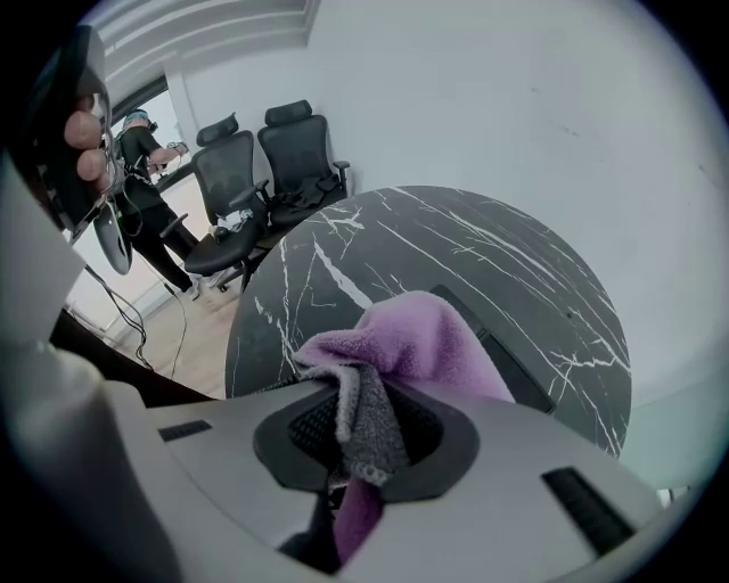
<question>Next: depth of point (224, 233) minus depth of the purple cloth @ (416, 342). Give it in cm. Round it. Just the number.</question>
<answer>74</answer>
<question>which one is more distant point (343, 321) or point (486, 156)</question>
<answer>point (486, 156)</answer>
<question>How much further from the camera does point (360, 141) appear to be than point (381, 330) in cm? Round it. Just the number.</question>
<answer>74</answer>
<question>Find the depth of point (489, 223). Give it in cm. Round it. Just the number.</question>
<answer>35</answer>
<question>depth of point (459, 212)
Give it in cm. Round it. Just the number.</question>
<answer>38</answer>
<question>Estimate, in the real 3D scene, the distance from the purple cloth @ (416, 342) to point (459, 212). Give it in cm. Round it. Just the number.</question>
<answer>40</answer>
